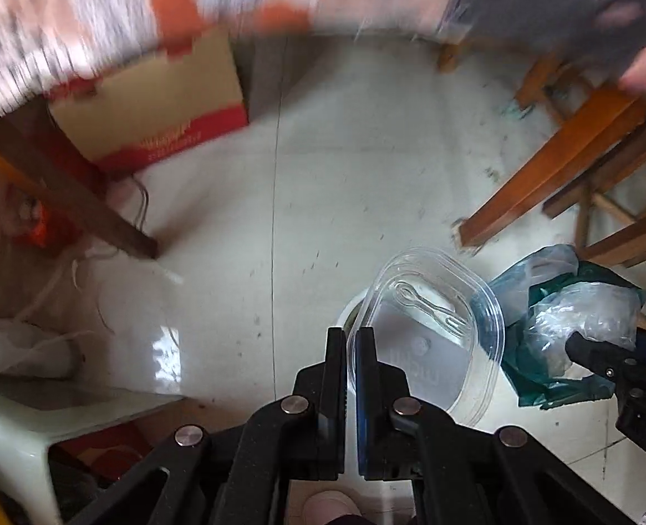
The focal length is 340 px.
The cardboard box located at (152,101) lies at roughly 0.475 m from the camera.
In this image, the depth of pixel (269,226) is roughly 0.617 m.
Comparing pixel (169,210) with pixel (183,31), the nearer to the camera is pixel (183,31).
Checking pixel (551,47) against pixel (162,282), the one with less depth is pixel (551,47).
The distance of the cardboard box located at (152,101) from pixel (551,47) is about 0.557 m.
The depth of pixel (262,198) is 0.629 m.
The distance between the camera and pixel (393,290) comes out to 0.170 m.
A straight line from pixel (162,282) to pixel (262,198) would be 0.245 m long.
